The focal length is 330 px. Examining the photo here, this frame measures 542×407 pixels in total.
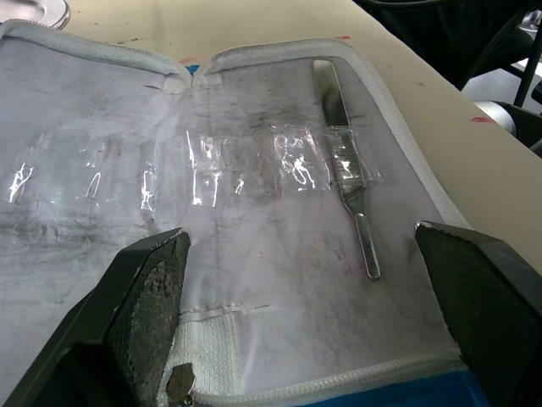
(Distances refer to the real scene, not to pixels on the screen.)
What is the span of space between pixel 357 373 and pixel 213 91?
124 mm

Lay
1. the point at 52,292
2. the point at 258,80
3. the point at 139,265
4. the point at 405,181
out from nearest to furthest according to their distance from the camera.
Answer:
the point at 139,265 → the point at 52,292 → the point at 405,181 → the point at 258,80

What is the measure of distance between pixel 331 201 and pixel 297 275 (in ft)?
0.097

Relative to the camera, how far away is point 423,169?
0.118m

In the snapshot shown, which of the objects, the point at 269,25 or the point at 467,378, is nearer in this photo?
the point at 467,378

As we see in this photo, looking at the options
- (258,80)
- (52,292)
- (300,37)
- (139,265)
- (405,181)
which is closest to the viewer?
(139,265)

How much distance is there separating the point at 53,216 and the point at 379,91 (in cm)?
13.6

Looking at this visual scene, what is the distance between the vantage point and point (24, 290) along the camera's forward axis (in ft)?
0.304

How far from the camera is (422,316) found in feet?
0.285

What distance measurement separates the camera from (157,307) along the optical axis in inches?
2.86

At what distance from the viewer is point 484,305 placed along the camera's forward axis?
0.068 m

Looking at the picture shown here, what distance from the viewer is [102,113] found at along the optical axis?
0.136 m

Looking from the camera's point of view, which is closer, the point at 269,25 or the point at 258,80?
the point at 258,80

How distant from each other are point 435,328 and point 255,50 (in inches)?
5.27

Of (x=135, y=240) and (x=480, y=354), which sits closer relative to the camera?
(x=480, y=354)

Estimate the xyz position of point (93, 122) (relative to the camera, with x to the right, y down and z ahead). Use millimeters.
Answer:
(-73, -32, 133)

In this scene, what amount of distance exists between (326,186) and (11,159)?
0.365 feet

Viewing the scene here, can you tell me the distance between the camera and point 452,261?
79 mm

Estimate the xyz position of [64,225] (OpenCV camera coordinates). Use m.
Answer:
(-0.067, 0.008, 0.105)

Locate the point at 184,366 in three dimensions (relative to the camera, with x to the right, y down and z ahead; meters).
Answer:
(-0.022, 0.041, 0.081)

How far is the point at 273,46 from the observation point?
6.12 inches

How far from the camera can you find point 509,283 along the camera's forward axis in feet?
0.204

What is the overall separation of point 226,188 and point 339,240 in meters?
0.042
